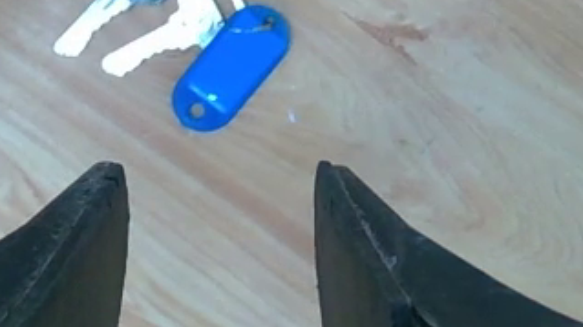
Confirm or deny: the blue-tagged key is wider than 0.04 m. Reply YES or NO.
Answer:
NO
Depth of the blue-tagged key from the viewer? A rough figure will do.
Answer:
Close to 0.26 m.
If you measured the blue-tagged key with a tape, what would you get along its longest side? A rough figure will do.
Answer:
0.05 m or so.
